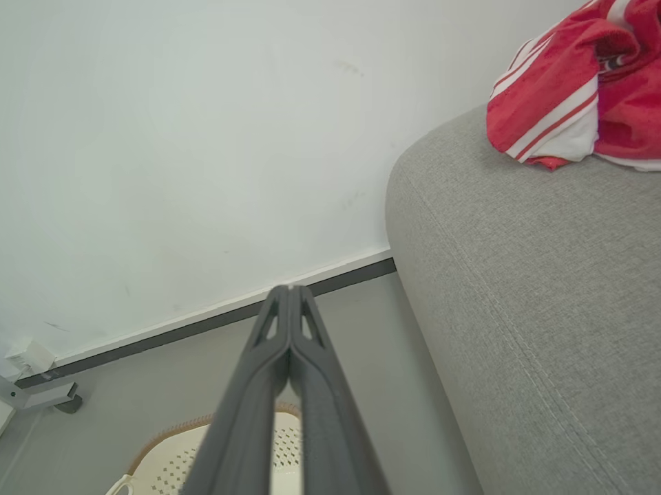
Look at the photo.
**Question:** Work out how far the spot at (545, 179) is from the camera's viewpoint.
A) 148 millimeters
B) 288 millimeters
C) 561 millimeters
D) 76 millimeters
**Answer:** B

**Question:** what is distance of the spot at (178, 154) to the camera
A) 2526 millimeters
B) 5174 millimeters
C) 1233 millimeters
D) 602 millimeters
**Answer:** D

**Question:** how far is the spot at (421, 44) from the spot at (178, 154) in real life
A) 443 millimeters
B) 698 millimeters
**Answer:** A

